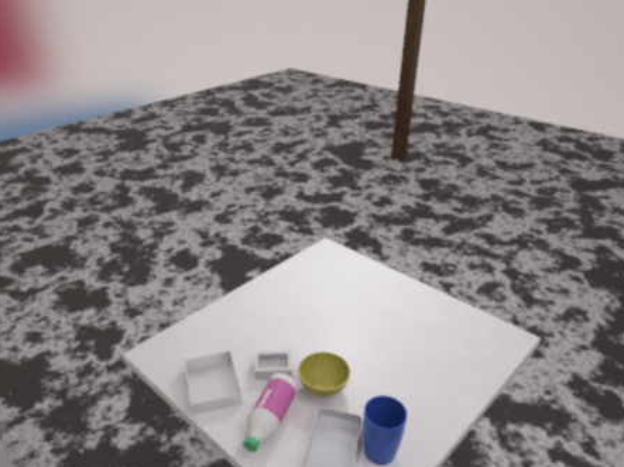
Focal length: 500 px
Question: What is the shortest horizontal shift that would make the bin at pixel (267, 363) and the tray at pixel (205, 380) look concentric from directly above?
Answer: ~6in

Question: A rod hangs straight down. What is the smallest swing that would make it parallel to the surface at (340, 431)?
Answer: ~90°

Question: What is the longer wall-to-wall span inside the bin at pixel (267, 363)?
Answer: ~3in

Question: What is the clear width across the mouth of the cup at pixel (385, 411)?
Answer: ~3in

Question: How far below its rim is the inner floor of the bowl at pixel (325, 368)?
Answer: ~2in

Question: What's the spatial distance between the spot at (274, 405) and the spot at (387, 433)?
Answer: ~9in

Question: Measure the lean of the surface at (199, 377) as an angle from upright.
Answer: ~90°

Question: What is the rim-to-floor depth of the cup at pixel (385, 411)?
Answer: ~5in

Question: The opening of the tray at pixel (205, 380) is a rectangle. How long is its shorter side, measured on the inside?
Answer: ~4in

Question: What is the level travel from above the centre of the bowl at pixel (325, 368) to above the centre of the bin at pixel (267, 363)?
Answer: ~5in

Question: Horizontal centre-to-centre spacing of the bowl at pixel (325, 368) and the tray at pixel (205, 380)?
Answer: ~10in

